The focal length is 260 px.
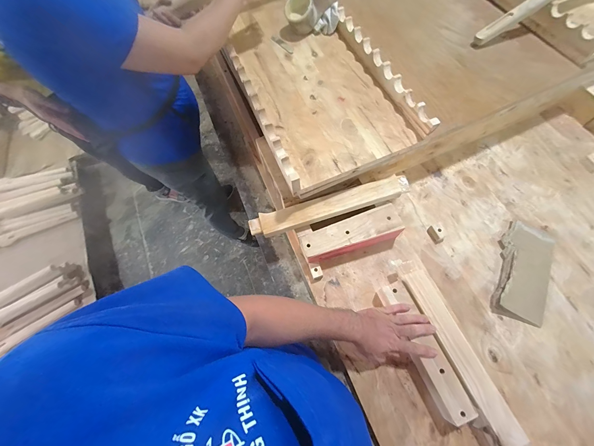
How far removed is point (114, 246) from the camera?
1.61m

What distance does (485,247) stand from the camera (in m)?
0.68

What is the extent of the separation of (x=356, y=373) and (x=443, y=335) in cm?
20.4

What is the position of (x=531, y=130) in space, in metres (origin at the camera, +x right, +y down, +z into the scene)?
(0.726, -0.285, 0.812)

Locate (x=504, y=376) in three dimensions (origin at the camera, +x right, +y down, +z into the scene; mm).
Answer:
(450, 332, 568)

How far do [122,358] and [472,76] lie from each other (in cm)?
93.1

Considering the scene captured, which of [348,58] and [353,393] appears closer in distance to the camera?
[353,393]

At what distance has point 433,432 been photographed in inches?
21.00

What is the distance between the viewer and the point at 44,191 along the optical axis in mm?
1618

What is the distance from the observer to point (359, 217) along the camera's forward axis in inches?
25.61

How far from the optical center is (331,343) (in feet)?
2.07

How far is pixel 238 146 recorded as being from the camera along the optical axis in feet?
2.86

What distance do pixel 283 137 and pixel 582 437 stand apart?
2.872 feet

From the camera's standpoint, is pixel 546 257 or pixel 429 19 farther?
pixel 429 19

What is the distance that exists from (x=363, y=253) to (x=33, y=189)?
2.05 metres

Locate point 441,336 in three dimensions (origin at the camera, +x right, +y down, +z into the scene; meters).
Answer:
(0.303, 0.237, 0.550)

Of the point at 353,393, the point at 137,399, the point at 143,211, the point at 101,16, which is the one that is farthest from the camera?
the point at 143,211

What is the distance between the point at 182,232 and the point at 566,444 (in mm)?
1676

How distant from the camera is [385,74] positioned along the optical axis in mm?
638

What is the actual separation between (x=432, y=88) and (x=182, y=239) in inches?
56.87

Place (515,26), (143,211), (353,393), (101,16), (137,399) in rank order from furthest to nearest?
(143,211)
(515,26)
(101,16)
(353,393)
(137,399)

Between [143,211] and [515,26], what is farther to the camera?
[143,211]

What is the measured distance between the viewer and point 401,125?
631 millimetres
